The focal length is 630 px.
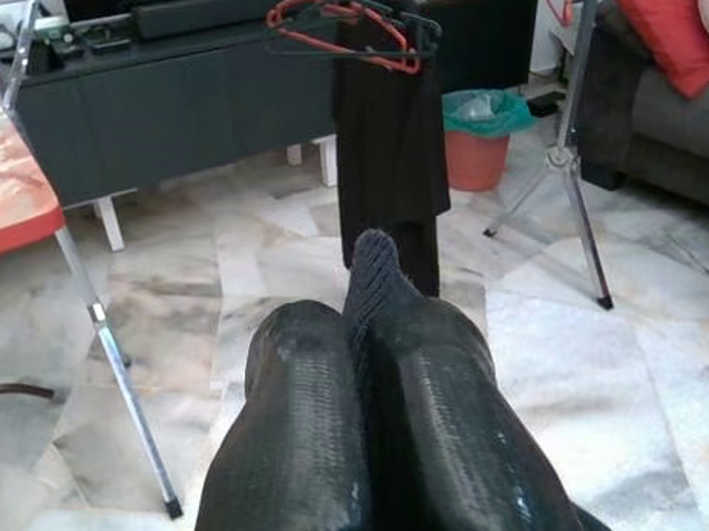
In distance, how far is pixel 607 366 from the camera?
1324mm

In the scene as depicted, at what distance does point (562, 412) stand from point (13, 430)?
1096mm

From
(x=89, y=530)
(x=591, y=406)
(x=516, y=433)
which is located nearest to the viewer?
(x=516, y=433)

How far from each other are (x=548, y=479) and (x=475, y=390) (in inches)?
0.44

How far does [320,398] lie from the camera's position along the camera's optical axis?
0.066m

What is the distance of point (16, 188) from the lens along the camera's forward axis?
477 millimetres

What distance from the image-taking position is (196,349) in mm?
1387

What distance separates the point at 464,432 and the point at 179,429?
4.010ft

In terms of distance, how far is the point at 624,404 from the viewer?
1.234 m

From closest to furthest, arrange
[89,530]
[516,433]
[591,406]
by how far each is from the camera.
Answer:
[516,433], [89,530], [591,406]

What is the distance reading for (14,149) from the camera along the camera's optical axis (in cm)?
53.9

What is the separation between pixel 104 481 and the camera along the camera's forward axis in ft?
3.559

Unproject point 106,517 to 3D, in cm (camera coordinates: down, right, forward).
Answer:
(43.6, -42.9, 102.0)

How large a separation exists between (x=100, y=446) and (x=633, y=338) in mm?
1146

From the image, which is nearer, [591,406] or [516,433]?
[516,433]

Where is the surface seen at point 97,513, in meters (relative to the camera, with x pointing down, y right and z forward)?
(0.432, -0.449, 1.029)

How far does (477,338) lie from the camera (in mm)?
81

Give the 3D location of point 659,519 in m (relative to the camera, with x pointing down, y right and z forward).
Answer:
(0.415, 0.495, 1.023)

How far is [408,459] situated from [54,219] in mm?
494

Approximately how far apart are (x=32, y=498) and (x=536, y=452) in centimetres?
122.4

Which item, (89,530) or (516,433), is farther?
(89,530)

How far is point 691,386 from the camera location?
127.4cm
